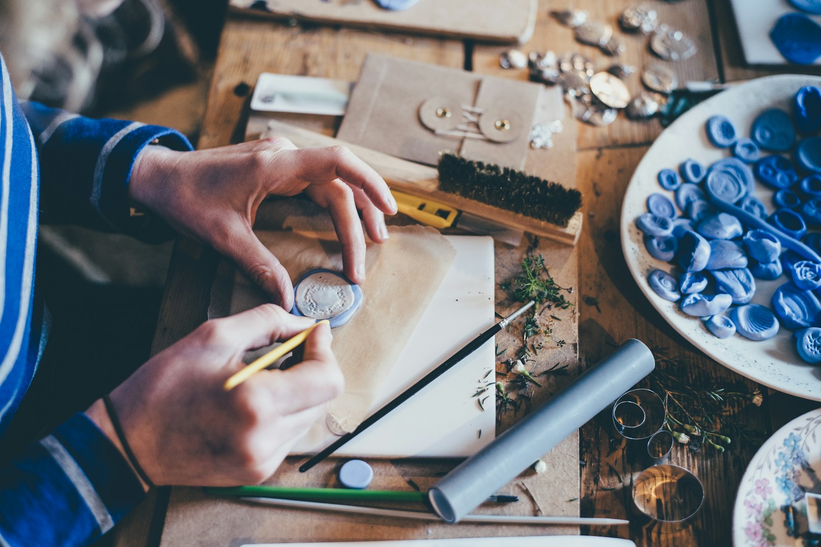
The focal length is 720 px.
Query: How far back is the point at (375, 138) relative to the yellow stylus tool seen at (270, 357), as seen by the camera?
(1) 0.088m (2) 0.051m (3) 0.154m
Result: 3
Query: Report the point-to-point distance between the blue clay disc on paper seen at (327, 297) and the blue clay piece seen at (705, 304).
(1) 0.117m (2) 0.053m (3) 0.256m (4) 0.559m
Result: 3
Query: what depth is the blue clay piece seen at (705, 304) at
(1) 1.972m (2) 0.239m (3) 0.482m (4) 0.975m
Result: 3
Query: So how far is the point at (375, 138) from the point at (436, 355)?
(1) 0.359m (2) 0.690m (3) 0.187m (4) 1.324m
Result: 3
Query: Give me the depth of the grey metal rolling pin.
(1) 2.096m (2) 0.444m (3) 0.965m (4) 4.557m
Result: 2
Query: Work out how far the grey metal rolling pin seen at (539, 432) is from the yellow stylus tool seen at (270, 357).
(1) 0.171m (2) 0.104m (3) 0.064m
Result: 1
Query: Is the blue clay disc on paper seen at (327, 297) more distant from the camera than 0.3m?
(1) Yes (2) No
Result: 1
